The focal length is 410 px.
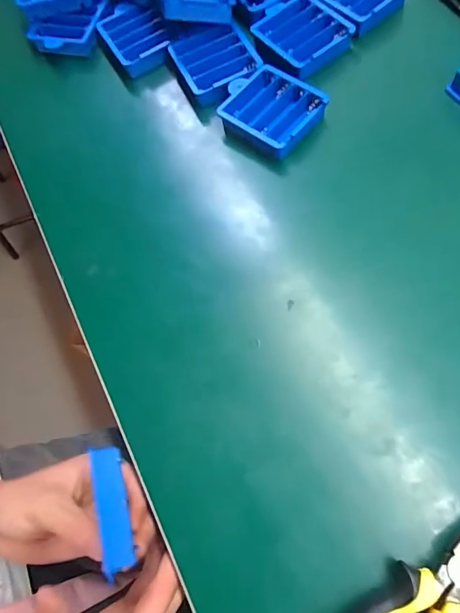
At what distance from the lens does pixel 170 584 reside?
0.790 ft

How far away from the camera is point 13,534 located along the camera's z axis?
26.2 cm

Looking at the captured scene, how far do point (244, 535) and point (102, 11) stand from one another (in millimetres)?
474

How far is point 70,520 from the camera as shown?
256 millimetres

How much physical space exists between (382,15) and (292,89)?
0.115 m

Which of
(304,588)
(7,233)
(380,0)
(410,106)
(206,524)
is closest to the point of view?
(304,588)

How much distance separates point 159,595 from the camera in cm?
23.4

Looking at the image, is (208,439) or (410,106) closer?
(208,439)

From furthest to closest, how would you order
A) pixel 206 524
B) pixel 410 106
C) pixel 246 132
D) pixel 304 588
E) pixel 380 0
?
pixel 410 106 → pixel 380 0 → pixel 246 132 → pixel 206 524 → pixel 304 588

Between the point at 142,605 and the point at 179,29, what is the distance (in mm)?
457

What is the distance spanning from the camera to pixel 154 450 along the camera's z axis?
0.256m

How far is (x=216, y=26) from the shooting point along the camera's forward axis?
1.255 ft

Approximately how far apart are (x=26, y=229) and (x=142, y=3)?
112.1 cm

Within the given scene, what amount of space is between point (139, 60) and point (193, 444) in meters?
0.341

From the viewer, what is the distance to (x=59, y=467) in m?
0.295

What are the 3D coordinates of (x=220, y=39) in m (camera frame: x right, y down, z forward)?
(-0.007, -0.226, 0.384)

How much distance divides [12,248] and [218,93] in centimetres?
120.1

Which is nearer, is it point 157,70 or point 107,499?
point 107,499

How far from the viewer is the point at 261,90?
356 millimetres

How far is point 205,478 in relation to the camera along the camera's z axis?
0.801 feet

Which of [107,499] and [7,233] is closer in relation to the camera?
[107,499]

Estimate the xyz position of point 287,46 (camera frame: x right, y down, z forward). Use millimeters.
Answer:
(49, -215, 372)

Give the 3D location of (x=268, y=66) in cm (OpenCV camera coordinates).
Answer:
(3.2, -19.4, 36.2)
